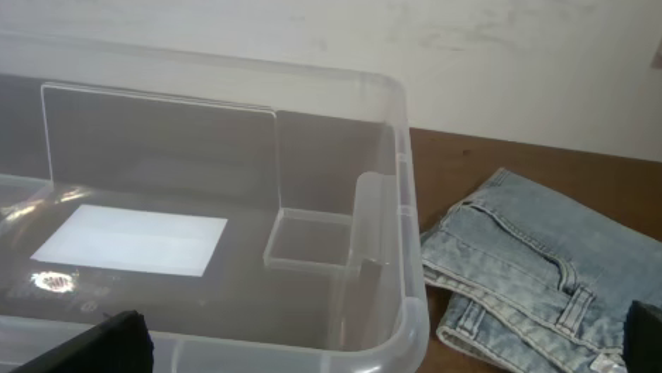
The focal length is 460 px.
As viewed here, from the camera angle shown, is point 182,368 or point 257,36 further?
point 257,36

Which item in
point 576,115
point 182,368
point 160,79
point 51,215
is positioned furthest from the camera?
point 576,115

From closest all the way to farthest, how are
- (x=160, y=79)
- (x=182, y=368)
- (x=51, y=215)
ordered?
(x=182, y=368)
(x=160, y=79)
(x=51, y=215)

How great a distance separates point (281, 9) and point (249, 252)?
1.106ft

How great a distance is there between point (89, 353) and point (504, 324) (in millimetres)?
269

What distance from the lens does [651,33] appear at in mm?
525

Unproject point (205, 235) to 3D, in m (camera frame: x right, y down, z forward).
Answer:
(-0.102, 0.040, 0.388)

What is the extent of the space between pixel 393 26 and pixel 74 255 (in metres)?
0.422

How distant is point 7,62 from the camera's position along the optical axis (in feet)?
1.198

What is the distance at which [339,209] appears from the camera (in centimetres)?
42.1

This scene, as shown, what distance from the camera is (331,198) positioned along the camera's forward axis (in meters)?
0.414

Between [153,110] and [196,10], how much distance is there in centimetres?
27.2

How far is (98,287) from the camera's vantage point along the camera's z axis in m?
0.334

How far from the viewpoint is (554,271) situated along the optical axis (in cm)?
33.9

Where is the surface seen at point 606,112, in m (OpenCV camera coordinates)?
(0.372, -0.100, 0.583)

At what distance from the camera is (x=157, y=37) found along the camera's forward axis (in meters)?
0.612

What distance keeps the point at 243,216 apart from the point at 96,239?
11.4cm

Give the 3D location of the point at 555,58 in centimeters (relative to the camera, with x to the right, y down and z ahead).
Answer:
(28.7, -16.3, 55.7)

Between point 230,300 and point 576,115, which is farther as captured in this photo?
point 576,115

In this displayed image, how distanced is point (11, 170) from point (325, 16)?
14.49 inches

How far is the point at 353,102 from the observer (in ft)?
1.147

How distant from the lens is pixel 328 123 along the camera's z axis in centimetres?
35.7

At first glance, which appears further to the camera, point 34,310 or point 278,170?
point 278,170
